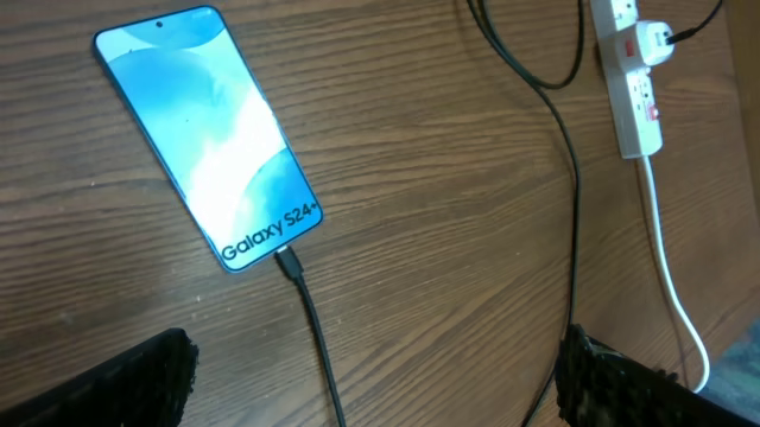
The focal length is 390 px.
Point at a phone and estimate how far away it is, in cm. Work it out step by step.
Pixel: (170, 57)
Edges: (158, 158), (264, 97)
Apparent size = √((264 - 158)² + (158 - 97)²) = 122 px
Actual size ≈ 7.5 cm
Distance from the camera = focal length × actual size / apparent size = 390 × 7.5 / 122 = 24.0 cm
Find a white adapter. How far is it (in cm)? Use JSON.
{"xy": [634, 48], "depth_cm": 42.2}
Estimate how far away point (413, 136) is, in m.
0.325
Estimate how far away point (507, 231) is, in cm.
37.5
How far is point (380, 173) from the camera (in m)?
0.308
